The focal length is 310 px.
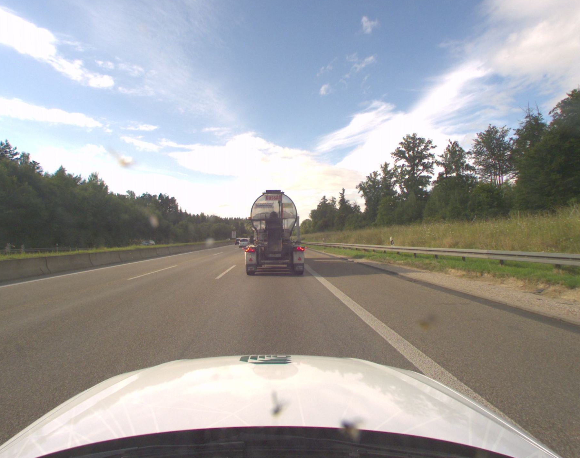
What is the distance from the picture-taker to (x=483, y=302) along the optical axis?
760 cm

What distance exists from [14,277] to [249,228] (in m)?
9.62

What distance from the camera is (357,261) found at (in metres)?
19.5

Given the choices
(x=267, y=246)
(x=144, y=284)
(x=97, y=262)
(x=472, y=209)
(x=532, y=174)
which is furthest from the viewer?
(x=472, y=209)

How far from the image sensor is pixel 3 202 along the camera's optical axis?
112 feet

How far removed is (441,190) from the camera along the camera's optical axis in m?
76.4

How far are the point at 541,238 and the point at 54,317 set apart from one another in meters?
17.0

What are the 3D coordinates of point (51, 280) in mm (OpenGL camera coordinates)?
(-9333, -1985, -11318)

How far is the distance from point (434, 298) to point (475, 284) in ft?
9.15

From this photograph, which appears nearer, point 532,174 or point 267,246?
point 267,246

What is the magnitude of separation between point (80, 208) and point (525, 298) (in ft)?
191

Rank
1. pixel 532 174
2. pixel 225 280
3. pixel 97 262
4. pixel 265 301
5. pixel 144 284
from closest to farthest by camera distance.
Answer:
pixel 265 301 < pixel 144 284 < pixel 225 280 < pixel 97 262 < pixel 532 174

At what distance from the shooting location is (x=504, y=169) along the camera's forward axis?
85656 millimetres

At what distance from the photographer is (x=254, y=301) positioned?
298 inches

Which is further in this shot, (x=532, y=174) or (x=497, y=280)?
(x=532, y=174)

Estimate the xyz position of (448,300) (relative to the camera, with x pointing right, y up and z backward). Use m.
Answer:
(3.65, -1.66, -7.68)

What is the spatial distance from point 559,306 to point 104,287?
1176 centimetres

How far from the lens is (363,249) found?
83.7 ft

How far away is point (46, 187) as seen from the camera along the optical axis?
42305 mm

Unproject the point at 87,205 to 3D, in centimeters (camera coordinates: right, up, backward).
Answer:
(-3598, 407, -5225)

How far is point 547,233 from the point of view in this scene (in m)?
14.1

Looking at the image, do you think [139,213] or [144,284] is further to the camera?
[139,213]

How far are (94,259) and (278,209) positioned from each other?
12133 mm
